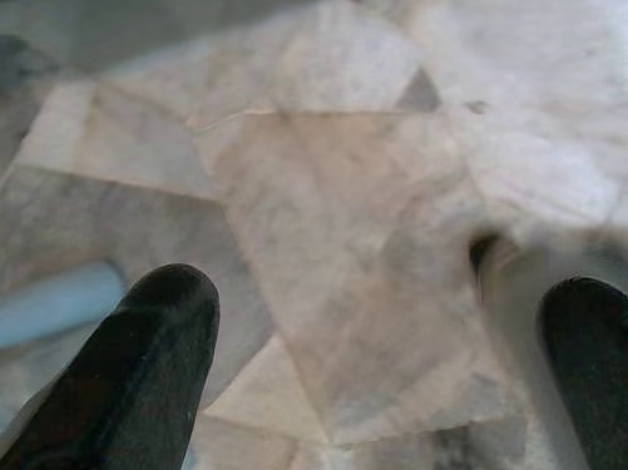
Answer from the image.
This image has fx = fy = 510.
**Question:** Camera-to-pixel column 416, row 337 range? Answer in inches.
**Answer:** 25.7

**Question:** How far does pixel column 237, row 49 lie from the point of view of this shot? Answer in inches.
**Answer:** 27.1

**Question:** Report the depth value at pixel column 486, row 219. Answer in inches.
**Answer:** 24.4

